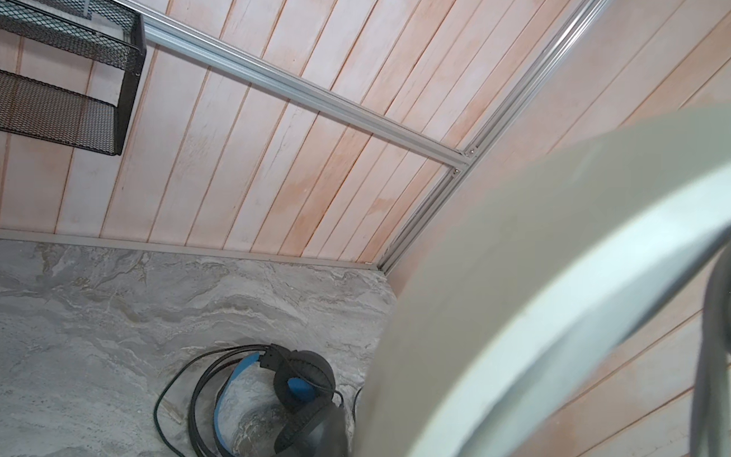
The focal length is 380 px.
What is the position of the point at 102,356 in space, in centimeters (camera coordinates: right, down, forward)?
(-37.2, 16.7, 53.8)

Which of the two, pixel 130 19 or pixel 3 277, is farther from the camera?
pixel 3 277

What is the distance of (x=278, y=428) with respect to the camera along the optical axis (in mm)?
612

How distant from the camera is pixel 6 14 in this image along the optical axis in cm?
34.2

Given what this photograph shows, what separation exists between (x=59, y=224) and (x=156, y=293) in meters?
0.195

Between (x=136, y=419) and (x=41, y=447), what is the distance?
0.097 metres

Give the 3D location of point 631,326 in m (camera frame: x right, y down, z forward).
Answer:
(0.065, 0.022, 0.093)

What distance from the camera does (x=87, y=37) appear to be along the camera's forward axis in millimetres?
380

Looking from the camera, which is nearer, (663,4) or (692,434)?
(692,434)

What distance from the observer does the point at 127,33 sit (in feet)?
1.398

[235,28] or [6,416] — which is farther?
[235,28]

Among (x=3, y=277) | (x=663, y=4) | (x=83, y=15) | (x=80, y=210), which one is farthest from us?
(x=663, y=4)

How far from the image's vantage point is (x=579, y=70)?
80.4cm

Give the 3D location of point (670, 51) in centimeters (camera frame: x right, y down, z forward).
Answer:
(57.1, -31.0, 69.4)

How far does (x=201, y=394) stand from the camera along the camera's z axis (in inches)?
22.79

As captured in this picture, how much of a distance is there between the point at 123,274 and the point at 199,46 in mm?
376

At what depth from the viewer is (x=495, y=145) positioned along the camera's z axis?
92.9 centimetres

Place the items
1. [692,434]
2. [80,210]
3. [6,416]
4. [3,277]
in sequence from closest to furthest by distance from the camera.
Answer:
[692,434] → [6,416] → [3,277] → [80,210]

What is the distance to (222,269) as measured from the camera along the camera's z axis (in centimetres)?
76.5

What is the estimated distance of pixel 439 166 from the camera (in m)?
0.968

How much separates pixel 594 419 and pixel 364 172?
65.1 centimetres

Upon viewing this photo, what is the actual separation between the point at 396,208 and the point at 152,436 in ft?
2.266

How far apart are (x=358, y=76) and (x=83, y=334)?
589 mm
